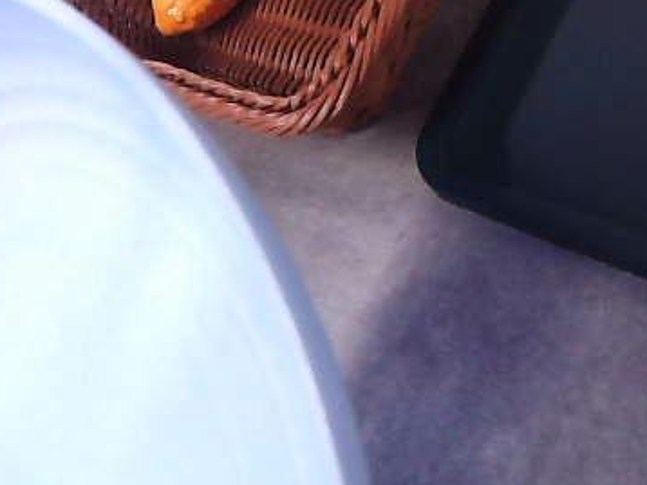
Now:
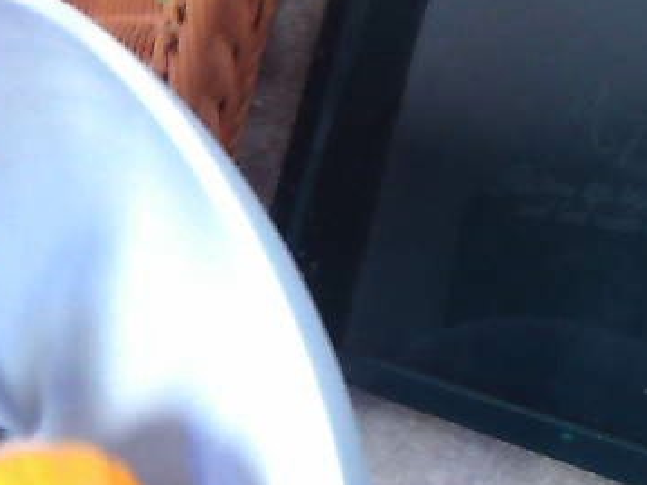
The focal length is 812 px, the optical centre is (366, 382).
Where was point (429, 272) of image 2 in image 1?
[589, 132]
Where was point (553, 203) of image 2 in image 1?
out of view
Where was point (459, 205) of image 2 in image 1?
[627, 83]
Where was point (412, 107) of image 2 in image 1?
[599, 4]
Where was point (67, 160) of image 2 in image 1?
out of view
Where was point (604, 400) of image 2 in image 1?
out of view
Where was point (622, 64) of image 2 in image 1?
out of view
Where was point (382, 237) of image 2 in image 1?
[551, 102]
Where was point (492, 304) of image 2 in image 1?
[642, 162]
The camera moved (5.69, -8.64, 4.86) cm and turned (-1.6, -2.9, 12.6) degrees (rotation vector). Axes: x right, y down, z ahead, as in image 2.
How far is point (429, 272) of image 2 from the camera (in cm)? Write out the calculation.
In image 1: (589, 132)
Lens distortion: small
With the camera's turn undone = (589, 132) rotated by (1.6, 2.9, -12.6) degrees = (572, 55)
Disparity in y = 55 - 272 = -217 px
Pixels from centre = 55 - 382 = -327 px
Depth = (focal length · move down - pixels from centre · move ahead) / disparity = (812 · (-8.64) - (-327) · 4.86) / (-217) = (-7015.68 - (-1589.22)) / (-217) = -5426.46 / (-217) = 25.0 cm
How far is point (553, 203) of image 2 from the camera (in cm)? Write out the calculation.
In image 1: out of view, so can't triangulate
Depth ≈ 23.3 cm
